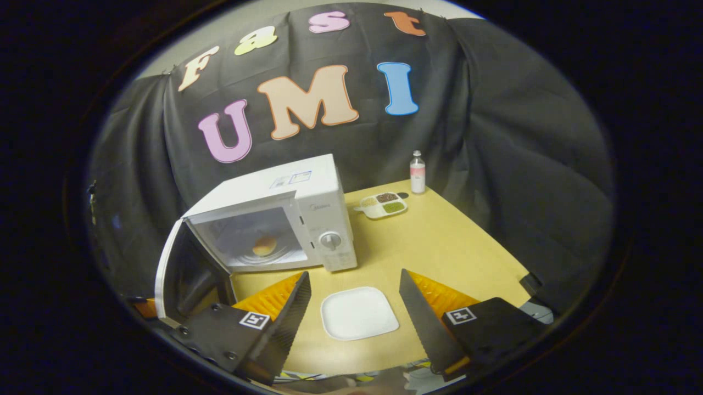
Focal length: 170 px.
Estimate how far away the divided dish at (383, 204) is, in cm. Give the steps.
Real size ≈ 17.0 cm
Edge pixels: (360, 211), (403, 200)
Size in the image = √((403 − 360)² + (211 − 200)²) = 44 px
Distance = focal length × real size ÷ size in the image = 170 × 17.0 ÷ 44 = 65.7 cm
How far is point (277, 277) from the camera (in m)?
0.413
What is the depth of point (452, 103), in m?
0.620
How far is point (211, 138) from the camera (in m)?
0.557
